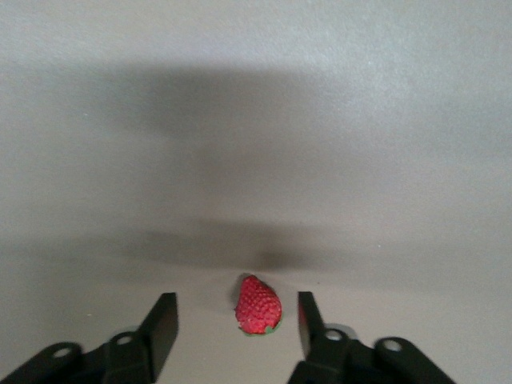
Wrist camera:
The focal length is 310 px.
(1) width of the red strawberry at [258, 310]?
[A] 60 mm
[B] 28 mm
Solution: B
